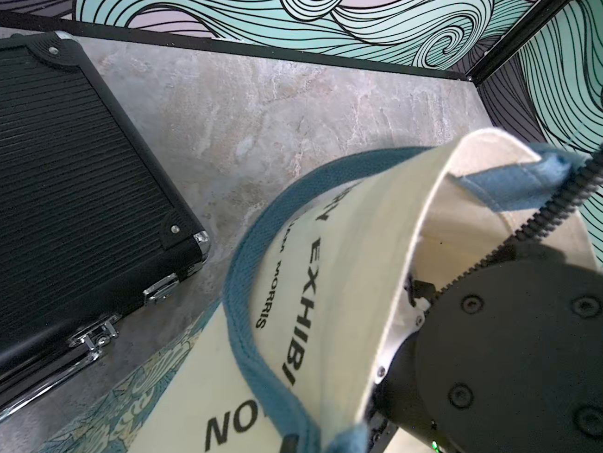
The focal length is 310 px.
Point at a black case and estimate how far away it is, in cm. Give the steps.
Pixel: (37, 226)
Edges: (42, 34), (42, 385)
Span in the image = 385 − 34 = 351 px
Real span ≈ 24.8 cm
Distance from the camera = focal length × real span ÷ span in the image = 310 × 24.8 ÷ 351 = 21.9 cm
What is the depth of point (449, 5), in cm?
52.9
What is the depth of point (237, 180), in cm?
35.6
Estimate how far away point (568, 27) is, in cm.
58.3
